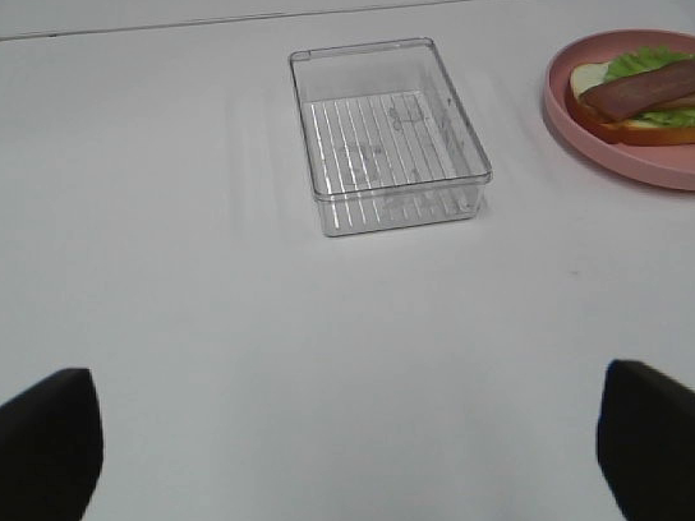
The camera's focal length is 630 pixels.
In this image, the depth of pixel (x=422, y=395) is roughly 39.9 centimeters.
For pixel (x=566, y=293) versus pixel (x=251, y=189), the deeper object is pixel (x=251, y=189).
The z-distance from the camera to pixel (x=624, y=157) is 50.1 centimeters.
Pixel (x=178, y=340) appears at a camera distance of 42.8 centimeters.
